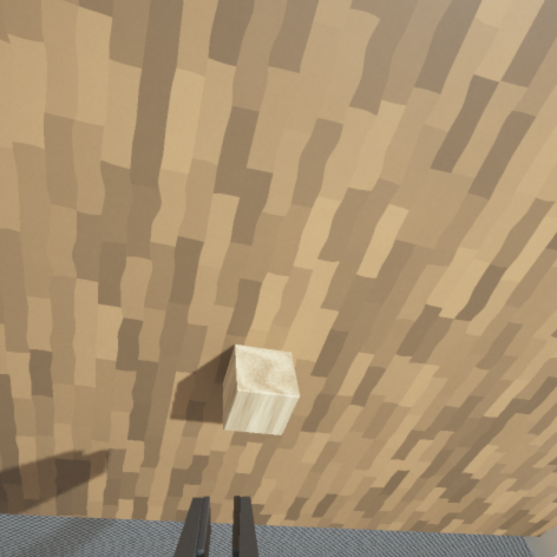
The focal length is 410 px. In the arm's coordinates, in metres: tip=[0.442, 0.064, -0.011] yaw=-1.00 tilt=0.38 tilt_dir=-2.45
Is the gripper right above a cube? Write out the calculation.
Cube: pixel (259, 391)
Going straight down, the gripper lands at: (221, 373)
Error right in the image ≈ 0.018 m
Error up in the image ≈ 0.018 m (as if seen from straight overhead; perspective puts the point's pixel below the landing spot)
Image right, in the arm's axes = (cos(yaw), sin(yaw)) = (cos(-1.00), sin(-1.00)) = (0.540, -0.841)
Image up, in the arm's axes = (-sin(yaw), cos(yaw)) = (0.841, 0.540)
Move = error right × image right + error up × image up = 0.018 × (0.540, -0.841) + 0.018 × (0.841, 0.540) = (0.025, -0.005) m
New position = tip + move = (0.442, 0.064) + (0.025, -0.005) = (0.467, 0.059) m
Distance to move = √(0.025² + (-0.005)²) = 0.025 m
Lined up (within 0.02 m)? 0.025 ≥ 0.02, so no
